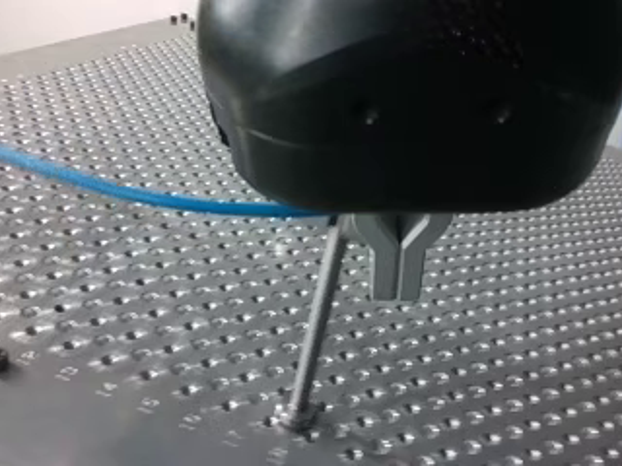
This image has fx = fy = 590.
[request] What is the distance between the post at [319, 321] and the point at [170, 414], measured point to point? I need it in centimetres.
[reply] 7.9
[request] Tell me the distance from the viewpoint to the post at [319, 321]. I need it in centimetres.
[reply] 24.0
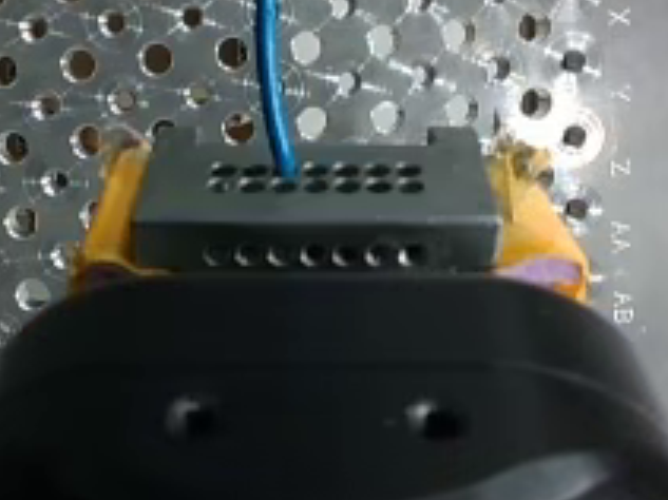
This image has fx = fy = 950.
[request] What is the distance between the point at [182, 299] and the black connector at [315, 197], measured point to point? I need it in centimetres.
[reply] 3.3
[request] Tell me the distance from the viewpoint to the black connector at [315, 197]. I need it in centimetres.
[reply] 11.4
